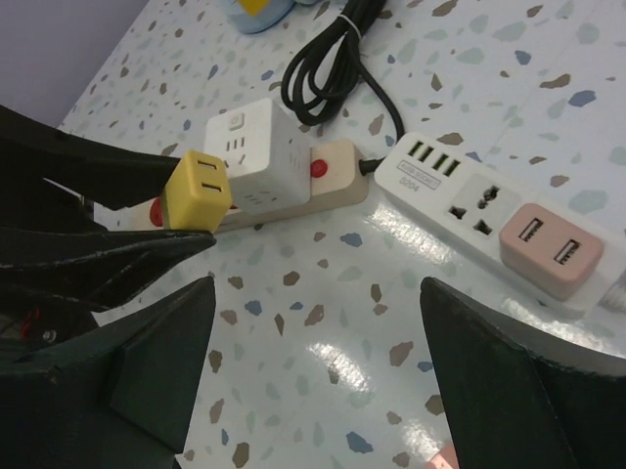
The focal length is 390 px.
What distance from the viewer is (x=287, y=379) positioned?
295 mm

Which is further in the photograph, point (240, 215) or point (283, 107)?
point (283, 107)

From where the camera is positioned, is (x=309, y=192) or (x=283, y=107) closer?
(x=309, y=192)

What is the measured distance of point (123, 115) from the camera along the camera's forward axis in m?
0.522

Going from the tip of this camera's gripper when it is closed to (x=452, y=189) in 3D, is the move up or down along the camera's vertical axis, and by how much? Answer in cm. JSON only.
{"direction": "up", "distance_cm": 5.2}

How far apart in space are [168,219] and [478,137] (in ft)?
0.741

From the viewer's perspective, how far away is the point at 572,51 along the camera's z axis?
0.274m

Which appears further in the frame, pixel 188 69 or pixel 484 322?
pixel 188 69

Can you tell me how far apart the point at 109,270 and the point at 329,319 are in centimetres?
15.5

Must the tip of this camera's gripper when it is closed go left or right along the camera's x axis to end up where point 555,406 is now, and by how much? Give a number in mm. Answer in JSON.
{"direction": "right", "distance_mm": 41}

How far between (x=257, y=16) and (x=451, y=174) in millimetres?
310

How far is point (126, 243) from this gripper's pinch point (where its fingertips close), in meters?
0.113

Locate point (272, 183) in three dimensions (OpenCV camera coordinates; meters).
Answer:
(-0.033, -0.039, 0.265)

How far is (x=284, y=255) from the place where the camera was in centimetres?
33.2

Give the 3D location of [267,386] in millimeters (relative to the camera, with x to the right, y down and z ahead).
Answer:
(-42, 114, 300)

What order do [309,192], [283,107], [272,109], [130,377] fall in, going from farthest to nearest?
1. [283,107]
2. [309,192]
3. [272,109]
4. [130,377]

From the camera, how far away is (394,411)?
9.96 inches

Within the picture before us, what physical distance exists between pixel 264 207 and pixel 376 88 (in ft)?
0.459

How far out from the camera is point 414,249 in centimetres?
28.2

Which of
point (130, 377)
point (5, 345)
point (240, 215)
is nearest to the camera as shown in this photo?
point (130, 377)

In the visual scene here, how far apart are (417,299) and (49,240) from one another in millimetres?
219

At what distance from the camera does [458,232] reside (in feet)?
0.792

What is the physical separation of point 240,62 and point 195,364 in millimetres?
405

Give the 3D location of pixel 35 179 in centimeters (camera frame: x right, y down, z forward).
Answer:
(-16.0, -3.4, 21.3)

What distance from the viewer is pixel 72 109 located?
1.962 feet

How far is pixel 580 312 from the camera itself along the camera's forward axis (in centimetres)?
20.3

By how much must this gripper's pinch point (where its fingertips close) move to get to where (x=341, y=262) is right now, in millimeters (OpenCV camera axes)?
(18, -1, 155)
